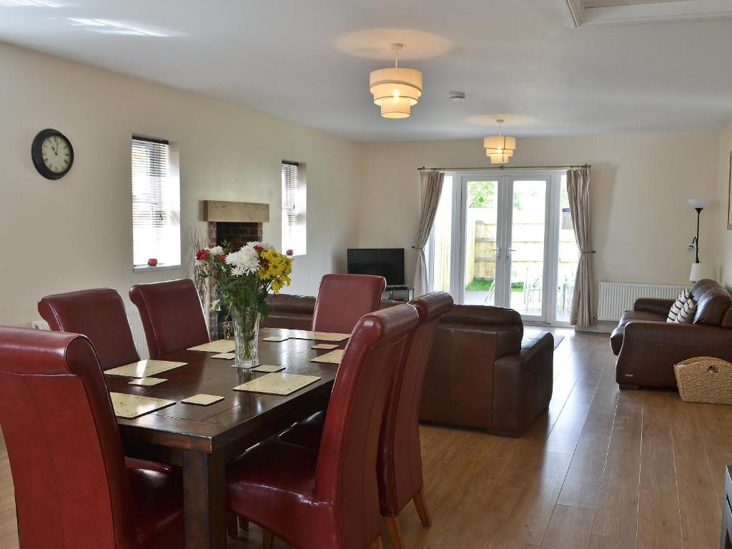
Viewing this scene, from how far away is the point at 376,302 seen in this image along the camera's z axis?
13.0 ft

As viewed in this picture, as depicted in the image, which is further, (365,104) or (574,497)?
(365,104)

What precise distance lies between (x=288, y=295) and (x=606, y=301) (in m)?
5.45

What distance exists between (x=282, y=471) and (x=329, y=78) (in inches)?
153

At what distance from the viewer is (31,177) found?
4.69 metres

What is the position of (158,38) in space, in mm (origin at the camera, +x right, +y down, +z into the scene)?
(-1373, -1562, 4379)

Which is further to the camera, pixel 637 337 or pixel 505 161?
pixel 505 161

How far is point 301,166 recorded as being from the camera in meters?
8.41

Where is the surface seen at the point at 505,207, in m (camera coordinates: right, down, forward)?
(1.98, -0.95, 9.40)

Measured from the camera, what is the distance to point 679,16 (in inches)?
147

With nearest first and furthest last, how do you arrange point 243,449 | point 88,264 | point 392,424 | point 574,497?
point 243,449 < point 392,424 < point 574,497 < point 88,264

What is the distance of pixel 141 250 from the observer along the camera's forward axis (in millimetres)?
5855

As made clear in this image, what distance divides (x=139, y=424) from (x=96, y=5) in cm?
270

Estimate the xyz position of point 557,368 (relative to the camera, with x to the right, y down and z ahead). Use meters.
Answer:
(1.91, 0.94, 6.63)

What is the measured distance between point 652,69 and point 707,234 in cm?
409

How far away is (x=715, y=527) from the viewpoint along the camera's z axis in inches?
122

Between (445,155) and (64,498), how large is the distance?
8.30m

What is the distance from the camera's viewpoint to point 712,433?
14.9 feet

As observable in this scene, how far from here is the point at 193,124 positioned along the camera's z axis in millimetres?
6285

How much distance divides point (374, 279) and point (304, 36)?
5.44ft

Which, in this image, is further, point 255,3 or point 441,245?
point 441,245

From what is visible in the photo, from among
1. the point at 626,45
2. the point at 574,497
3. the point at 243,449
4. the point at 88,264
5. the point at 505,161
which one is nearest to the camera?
the point at 243,449

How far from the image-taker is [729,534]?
1.58 meters
